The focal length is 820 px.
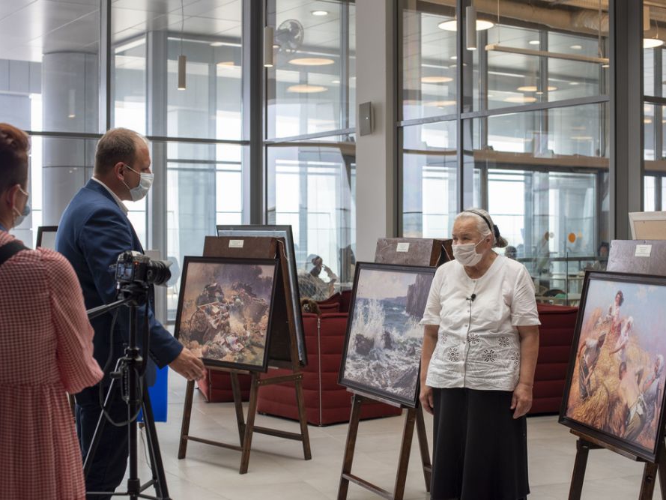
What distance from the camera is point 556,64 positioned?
6.66 meters

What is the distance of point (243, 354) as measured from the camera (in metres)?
4.94

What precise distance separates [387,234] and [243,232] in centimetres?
287

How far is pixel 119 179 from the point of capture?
10.6ft

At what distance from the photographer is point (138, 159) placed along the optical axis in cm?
324

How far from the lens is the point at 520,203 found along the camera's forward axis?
6982 mm

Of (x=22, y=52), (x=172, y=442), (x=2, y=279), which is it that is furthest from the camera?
(x=22, y=52)

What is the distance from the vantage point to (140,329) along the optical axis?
2.98m

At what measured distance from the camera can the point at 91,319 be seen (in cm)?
306

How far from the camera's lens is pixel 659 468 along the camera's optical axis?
10.6 ft

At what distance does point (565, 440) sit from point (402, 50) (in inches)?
174

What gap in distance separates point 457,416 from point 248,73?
8.00 meters

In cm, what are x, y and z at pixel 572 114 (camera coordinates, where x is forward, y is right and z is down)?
(651, 191, -108)

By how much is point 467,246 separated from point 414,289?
0.65m

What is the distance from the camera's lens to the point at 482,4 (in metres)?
7.42

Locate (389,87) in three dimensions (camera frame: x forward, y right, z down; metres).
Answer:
(8.33, 0.58, -1.65)

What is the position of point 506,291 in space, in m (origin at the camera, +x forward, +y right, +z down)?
(3.35, 0.71, 0.17)

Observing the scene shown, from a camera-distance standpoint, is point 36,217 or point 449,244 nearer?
point 449,244

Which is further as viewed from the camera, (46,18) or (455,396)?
(46,18)

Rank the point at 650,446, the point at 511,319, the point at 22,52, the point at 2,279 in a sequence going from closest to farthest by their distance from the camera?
the point at 2,279, the point at 650,446, the point at 511,319, the point at 22,52

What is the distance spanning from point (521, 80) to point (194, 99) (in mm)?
4888

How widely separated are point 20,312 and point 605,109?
17.2ft
